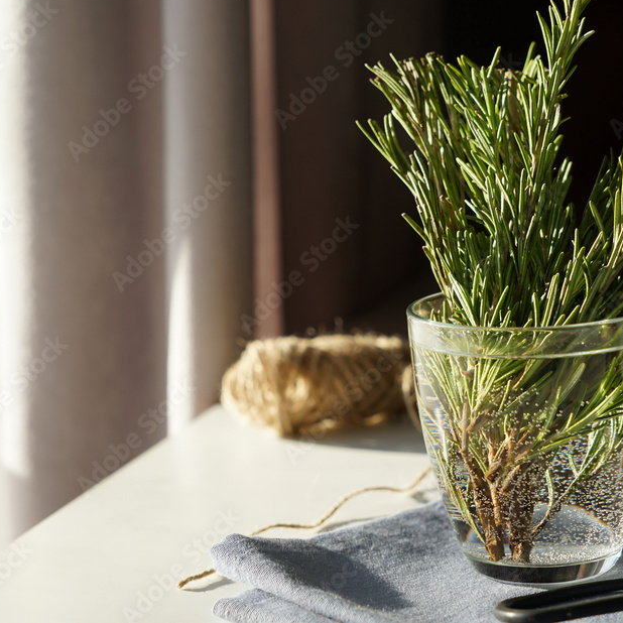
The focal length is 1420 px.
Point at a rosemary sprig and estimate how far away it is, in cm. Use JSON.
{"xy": [563, 247], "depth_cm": 47.5}
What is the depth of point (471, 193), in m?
0.488
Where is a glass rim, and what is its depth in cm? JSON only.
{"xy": [531, 328], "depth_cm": 45.4}
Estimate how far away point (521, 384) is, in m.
0.459
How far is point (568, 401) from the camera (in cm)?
45.9
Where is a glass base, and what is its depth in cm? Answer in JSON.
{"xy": [542, 572], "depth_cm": 47.4}
